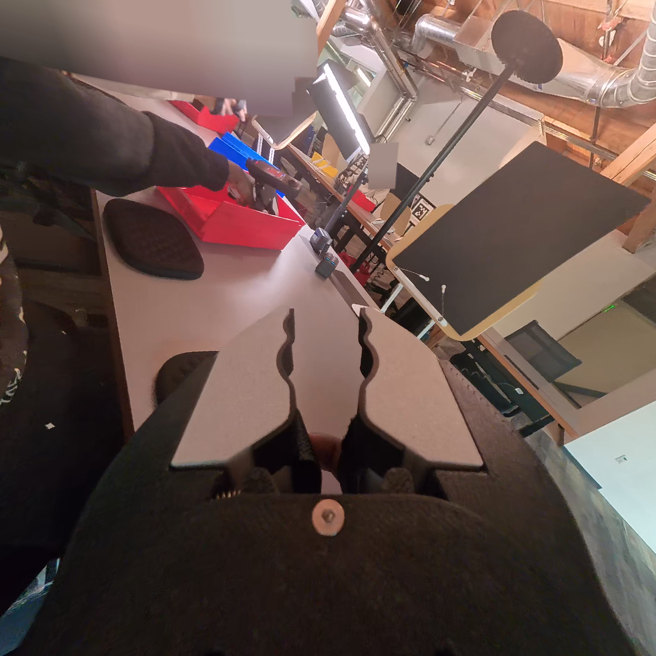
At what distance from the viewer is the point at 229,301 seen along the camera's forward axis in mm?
487

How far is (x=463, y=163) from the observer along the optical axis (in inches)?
187.13

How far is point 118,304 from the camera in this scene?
1.140 feet

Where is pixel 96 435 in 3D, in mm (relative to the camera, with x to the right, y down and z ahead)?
(-244, 114, 290)

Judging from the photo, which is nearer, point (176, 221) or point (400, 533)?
point (400, 533)

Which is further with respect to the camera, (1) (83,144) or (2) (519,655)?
(1) (83,144)

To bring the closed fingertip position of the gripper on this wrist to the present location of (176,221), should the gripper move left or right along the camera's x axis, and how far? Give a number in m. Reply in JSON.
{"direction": "left", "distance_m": 0.290}

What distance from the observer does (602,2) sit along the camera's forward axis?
2258 mm

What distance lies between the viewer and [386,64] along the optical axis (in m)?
4.684

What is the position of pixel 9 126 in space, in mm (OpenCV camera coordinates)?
(-333, -211, 287)

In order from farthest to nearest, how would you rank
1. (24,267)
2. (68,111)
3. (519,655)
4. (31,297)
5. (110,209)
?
(31,297), (110,209), (24,267), (68,111), (519,655)

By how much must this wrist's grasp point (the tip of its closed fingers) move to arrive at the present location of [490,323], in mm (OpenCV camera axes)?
(372, -3, 483)

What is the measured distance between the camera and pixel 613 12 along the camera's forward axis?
2.142 meters

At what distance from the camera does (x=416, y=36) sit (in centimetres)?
389.3

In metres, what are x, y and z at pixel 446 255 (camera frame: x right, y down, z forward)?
(0.306, -0.188, 0.711)

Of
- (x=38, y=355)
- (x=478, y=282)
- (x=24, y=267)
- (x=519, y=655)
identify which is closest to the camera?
(x=519, y=655)

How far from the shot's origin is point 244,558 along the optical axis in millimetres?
45

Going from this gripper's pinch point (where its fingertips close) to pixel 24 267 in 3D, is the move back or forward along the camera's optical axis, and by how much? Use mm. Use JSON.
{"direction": "forward", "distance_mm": 236}

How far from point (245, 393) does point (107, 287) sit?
0.397m

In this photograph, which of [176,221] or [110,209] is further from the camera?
[176,221]

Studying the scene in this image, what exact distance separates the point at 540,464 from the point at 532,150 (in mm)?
898

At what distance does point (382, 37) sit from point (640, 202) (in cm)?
553.0

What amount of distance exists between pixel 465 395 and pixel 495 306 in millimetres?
652

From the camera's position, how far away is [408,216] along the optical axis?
2.205 m

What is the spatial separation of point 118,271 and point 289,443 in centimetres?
43.6

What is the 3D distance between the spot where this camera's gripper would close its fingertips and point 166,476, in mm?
100

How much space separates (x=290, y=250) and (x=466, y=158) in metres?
5.349
